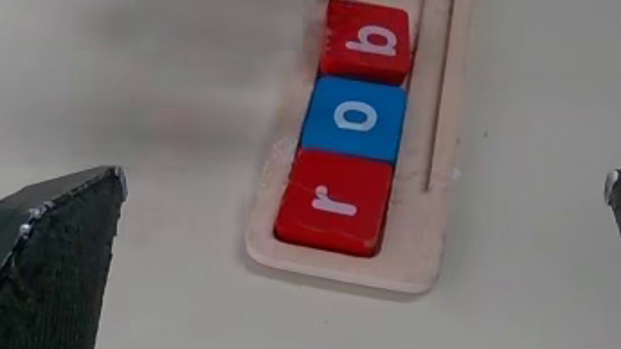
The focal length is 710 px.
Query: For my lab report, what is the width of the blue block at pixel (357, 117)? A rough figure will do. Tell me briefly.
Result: About 3 centimeters across.
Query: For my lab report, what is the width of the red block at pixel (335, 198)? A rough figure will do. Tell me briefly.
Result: About 3 centimeters across.
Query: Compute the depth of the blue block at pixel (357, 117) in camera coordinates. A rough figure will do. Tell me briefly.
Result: Roughly 23 centimeters from the viewpoint.
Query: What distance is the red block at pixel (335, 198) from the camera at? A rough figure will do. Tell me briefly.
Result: About 21 centimeters.
